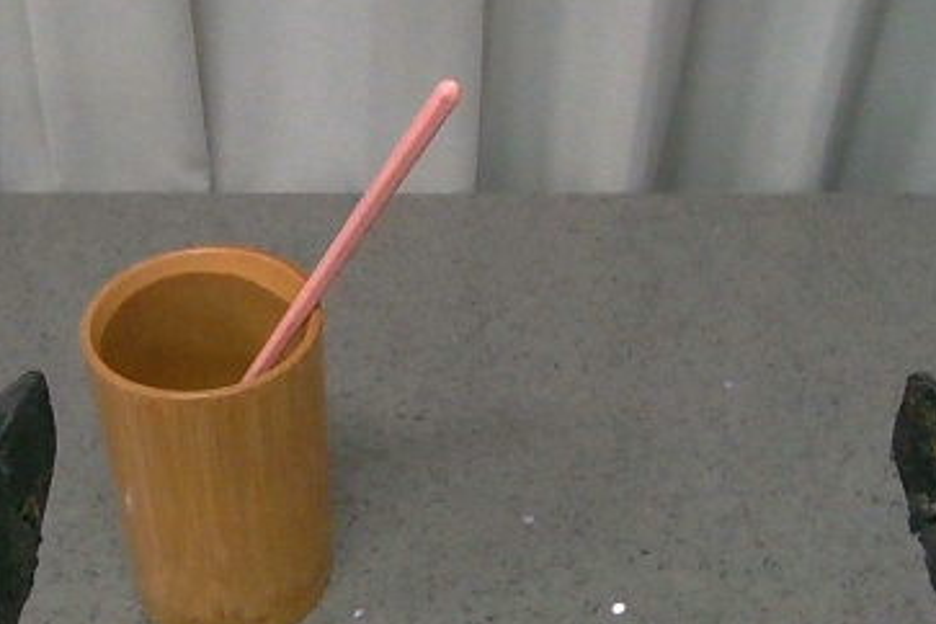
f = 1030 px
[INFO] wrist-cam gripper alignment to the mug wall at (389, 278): Not in frame.
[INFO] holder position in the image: (210, 444)
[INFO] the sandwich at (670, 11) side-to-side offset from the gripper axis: Sandwich not found.
